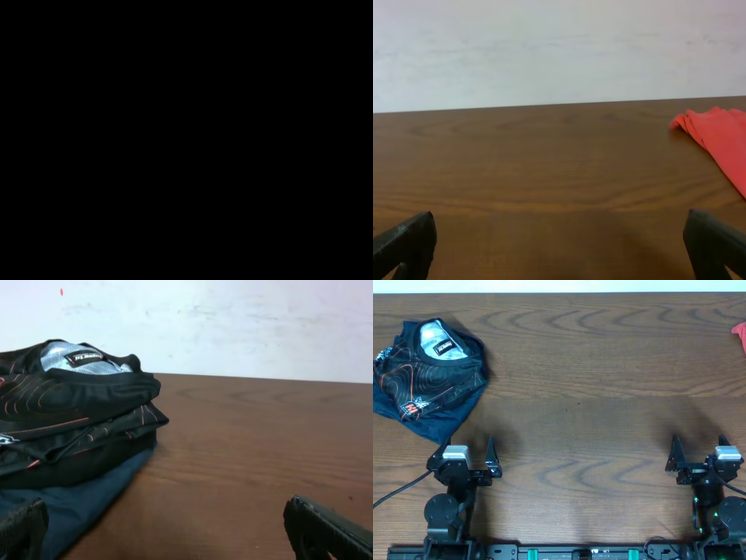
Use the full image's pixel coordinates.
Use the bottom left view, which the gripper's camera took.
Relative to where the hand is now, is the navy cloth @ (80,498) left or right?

Left.

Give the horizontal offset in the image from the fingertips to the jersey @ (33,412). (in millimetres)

126 millimetres to the left.

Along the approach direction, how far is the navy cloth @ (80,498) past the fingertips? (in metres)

0.111 metres.

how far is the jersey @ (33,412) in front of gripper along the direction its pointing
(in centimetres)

14.6 centimetres.

